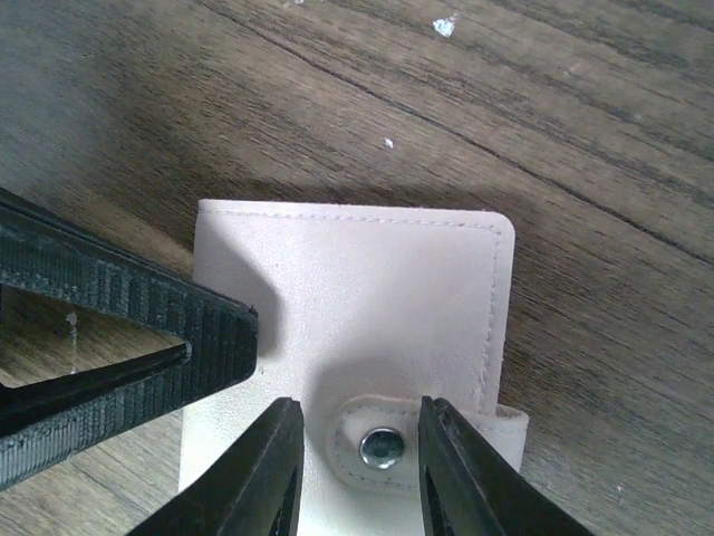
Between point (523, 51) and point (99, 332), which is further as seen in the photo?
point (99, 332)

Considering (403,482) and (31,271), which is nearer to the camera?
(31,271)

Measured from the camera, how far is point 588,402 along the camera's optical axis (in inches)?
4.11

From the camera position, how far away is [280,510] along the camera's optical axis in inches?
3.34

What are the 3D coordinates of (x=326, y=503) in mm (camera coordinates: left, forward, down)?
(7, 101, 55)

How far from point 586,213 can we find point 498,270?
0.030m

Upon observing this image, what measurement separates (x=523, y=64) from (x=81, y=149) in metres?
0.122

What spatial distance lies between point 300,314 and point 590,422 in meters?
0.075

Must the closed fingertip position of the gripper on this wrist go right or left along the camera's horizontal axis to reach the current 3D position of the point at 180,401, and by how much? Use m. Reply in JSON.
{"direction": "left", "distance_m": 0.038}

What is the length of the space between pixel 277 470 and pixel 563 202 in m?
0.085

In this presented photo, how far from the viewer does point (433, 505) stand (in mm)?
87

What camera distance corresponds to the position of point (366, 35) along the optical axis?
0.108 metres

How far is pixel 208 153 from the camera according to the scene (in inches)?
4.64

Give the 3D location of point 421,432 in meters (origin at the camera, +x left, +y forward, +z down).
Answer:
(-0.014, 0.092, 0.035)

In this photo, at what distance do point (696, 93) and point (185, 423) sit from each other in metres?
0.142

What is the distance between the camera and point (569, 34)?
0.327ft

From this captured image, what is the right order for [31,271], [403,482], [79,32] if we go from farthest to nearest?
1. [79,32]
2. [403,482]
3. [31,271]

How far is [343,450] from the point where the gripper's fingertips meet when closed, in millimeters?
9

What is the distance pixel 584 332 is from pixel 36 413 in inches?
4.60

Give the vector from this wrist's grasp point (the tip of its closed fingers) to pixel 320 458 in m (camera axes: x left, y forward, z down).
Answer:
(0.009, 0.005, 0.010)

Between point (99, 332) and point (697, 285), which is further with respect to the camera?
point (99, 332)

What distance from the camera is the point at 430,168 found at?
10.7cm

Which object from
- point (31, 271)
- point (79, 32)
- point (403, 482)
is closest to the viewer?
point (31, 271)

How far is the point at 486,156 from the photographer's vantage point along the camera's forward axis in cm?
10.5

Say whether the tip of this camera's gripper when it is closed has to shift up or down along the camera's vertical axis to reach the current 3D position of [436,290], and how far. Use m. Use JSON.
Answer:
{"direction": "up", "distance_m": 0.030}

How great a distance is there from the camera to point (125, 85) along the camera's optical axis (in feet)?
0.397

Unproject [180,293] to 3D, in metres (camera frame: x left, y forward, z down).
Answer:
(0.035, 0.088, 0.005)
